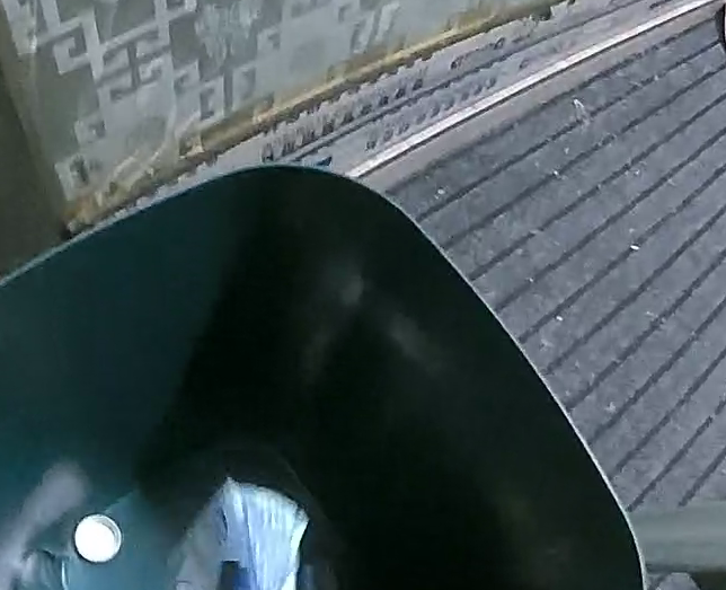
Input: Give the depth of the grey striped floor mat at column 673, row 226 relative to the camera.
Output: 65.3 centimeters
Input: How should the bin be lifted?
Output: Grip it firmly by the rim and keep it upright so nothing inside falls out.
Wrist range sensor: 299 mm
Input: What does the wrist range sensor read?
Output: 299 mm
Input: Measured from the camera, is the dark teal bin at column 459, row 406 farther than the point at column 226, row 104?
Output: Nope
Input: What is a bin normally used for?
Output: Holding rubbish.
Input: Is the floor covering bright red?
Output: No, it's grey.
